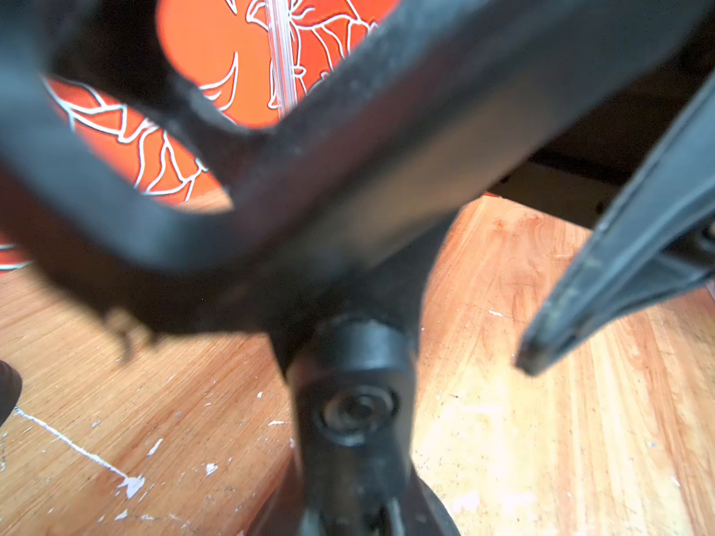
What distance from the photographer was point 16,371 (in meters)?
0.24

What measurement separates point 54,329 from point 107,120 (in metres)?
0.31

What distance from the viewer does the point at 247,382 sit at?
23.5 cm

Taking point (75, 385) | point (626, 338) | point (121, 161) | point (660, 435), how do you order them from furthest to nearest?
point (121, 161), point (626, 338), point (75, 385), point (660, 435)

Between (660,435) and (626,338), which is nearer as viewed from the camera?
(660,435)

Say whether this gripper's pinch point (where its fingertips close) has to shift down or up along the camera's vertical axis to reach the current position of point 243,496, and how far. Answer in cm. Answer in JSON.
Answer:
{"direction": "down", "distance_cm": 7.5}

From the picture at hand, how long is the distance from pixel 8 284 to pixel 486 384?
51.8cm

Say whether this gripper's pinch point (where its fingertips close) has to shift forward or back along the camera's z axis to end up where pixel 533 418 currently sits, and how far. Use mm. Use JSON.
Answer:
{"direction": "forward", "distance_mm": 115}

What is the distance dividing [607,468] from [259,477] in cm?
20.8

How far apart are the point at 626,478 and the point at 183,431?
27.6 cm

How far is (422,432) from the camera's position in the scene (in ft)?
0.67

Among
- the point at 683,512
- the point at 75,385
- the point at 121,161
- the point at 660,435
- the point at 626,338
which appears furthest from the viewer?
the point at 121,161

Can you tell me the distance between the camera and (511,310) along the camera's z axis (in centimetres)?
29.8

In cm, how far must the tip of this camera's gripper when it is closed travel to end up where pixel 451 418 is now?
14.2

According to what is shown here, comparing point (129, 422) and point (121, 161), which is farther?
point (121, 161)

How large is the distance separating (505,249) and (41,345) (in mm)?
497

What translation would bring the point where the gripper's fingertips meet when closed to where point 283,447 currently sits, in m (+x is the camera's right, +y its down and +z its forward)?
(-0.046, 0.061, 0.100)

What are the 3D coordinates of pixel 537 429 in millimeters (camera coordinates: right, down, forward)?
(119, 100, 206)

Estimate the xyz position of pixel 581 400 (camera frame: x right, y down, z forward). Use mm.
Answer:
(160, 89, 222)

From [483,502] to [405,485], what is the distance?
14.7cm

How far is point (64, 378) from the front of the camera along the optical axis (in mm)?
237

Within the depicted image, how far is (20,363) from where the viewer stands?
249 mm

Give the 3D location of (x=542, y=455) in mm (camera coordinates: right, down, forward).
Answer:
(114, 109, 192)

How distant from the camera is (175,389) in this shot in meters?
0.23

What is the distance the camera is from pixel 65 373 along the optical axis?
0.24 meters

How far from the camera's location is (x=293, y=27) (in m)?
0.64
